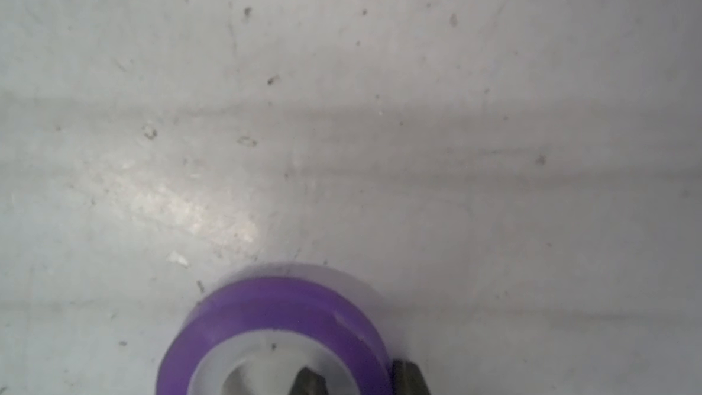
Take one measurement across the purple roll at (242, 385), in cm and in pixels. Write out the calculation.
Real size ≈ 5.0 cm
Edges: (157, 385), (390, 385)
Size in pixels = 390 − 157 = 233 px
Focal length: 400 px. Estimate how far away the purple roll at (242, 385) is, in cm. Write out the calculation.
Depth = focal length × real size / size in pixels = 400 × 5.0 / 233 = 8.6 cm
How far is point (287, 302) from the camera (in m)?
0.081
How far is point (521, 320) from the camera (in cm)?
9.0
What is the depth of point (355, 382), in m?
0.084
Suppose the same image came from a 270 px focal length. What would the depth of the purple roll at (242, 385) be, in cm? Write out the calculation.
Depth = focal length × real size / size in pixels = 270 × 5.0 / 233 = 5.8 cm
